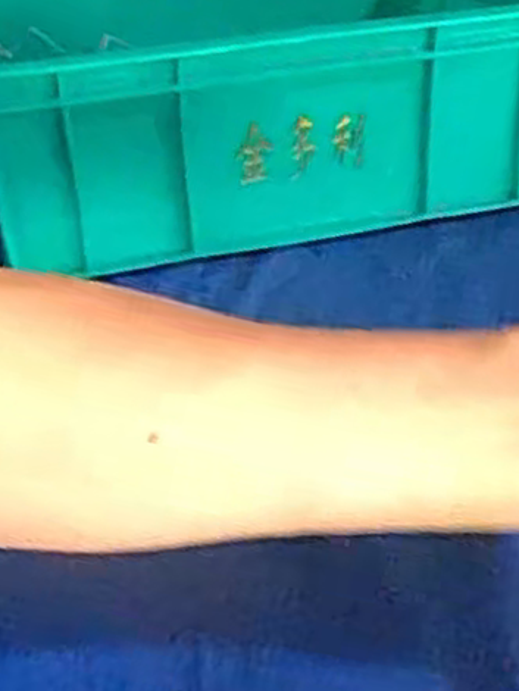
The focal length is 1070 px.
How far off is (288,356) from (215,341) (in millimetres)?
24

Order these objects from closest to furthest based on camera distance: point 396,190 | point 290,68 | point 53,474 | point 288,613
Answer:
point 53,474
point 288,613
point 290,68
point 396,190

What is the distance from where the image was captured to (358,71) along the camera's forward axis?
645mm

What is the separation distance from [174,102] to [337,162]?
4.69 inches

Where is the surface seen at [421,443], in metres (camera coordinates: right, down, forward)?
(0.050, 0.030, 0.329)

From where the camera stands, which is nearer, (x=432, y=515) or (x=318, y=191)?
(x=432, y=515)

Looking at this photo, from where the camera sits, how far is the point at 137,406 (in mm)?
330

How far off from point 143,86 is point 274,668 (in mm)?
339

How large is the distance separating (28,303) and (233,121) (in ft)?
1.108

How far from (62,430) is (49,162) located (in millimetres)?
344

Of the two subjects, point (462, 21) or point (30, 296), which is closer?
point (30, 296)

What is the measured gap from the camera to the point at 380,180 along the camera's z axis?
27.45 inches

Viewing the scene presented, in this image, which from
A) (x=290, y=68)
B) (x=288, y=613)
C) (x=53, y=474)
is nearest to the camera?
(x=53, y=474)

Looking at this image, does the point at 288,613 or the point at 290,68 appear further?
the point at 290,68

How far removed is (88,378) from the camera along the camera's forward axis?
0.332 meters

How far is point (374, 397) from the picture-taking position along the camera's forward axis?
13.14 inches

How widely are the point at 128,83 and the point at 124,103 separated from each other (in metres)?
0.015

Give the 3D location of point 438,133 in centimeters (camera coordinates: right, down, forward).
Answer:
(11.6, -13.8, 68.0)

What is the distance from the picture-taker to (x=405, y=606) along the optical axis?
0.449m

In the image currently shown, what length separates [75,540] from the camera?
34.2 centimetres

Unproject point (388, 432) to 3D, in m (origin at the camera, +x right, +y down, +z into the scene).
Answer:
(0.040, 0.027, 0.331)

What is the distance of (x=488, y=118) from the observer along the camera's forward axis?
689 mm

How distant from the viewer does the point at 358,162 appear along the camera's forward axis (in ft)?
2.256
